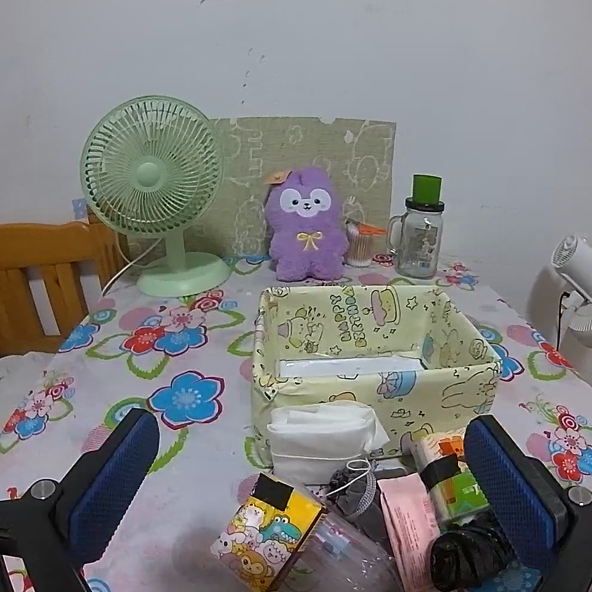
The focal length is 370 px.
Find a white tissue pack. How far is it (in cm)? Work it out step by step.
Position in the image: (324, 436)
Endpoints: (269, 450), (387, 436)
Size in the image = √((387 − 269)² + (450 − 436)²) = 119 px
True size ≈ 8.1 cm
Distance = focal length × true size ÷ size in the image = 370 × 8.1 ÷ 119 = 25.2 cm
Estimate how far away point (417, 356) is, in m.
0.416
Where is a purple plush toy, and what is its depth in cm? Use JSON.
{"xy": [306, 227], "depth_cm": 61.7}
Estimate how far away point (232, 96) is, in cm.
60.6
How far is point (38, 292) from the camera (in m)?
0.717
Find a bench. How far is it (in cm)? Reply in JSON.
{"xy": [59, 240], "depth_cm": 64.8}
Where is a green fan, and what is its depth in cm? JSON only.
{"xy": [154, 189], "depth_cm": 45.7}
